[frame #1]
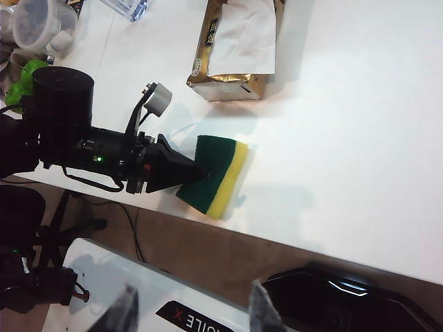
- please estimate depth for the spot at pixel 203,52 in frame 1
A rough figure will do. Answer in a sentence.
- Along the camera's viewing axis, the spot at pixel 203,52 in frame 1 is 42cm out.
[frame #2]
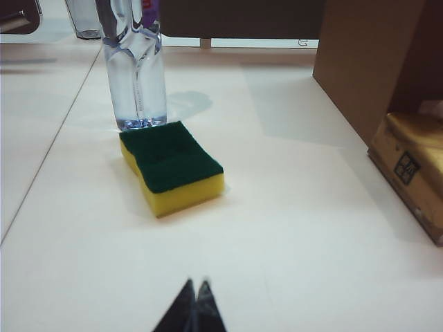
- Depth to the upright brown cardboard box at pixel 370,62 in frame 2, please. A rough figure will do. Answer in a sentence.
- The camera's distance to the upright brown cardboard box at pixel 370,62 in frame 2 comes out to 37cm.
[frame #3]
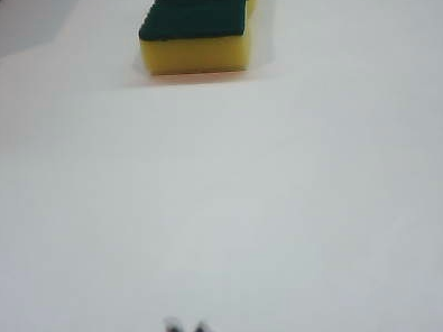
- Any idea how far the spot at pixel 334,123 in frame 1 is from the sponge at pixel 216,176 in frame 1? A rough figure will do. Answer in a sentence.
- The distance separating the spot at pixel 334,123 in frame 1 and the sponge at pixel 216,176 in frame 1 is roughly 16cm.
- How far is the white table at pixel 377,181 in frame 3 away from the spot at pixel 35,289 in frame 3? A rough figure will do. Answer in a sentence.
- The straight-line distance between the white table at pixel 377,181 in frame 3 and the spot at pixel 35,289 in frame 3 is 17cm.
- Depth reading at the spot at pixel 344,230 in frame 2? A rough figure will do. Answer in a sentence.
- The distance between the lens and the spot at pixel 344,230 in frame 2 is 28cm.
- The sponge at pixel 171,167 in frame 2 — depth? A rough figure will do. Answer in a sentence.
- The camera sees the sponge at pixel 171,167 in frame 2 at a depth of 29cm.
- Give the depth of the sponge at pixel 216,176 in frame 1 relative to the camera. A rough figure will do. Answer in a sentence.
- The camera sees the sponge at pixel 216,176 in frame 1 at a depth of 40cm.
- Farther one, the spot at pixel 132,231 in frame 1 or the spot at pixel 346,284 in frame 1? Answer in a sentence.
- Between the spot at pixel 132,231 in frame 1 and the spot at pixel 346,284 in frame 1, the more distant from the lens is the spot at pixel 132,231 in frame 1.
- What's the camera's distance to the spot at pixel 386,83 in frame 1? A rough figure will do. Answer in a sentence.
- The depth at the spot at pixel 386,83 in frame 1 is 33cm.
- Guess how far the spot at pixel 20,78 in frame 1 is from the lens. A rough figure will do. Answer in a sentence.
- The estimated depth of the spot at pixel 20,78 in frame 1 from the camera is 84cm.
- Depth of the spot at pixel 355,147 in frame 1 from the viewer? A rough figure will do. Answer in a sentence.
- Relative to the camera, the spot at pixel 355,147 in frame 1 sits at a depth of 33cm.
